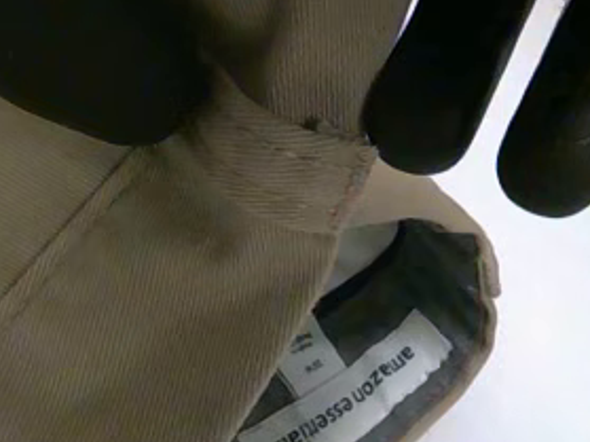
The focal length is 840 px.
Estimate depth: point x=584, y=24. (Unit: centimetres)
11.6 centimetres

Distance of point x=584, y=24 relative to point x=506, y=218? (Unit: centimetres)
24.0 centimetres

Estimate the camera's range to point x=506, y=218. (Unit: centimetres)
35.0 centimetres

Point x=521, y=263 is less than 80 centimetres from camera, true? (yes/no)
Yes

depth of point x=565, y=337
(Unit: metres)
0.313 metres

